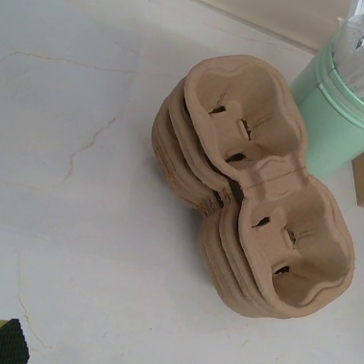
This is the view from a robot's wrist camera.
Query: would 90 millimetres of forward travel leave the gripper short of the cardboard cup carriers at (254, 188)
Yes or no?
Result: Yes.
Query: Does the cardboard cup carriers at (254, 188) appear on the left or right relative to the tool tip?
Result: Right.
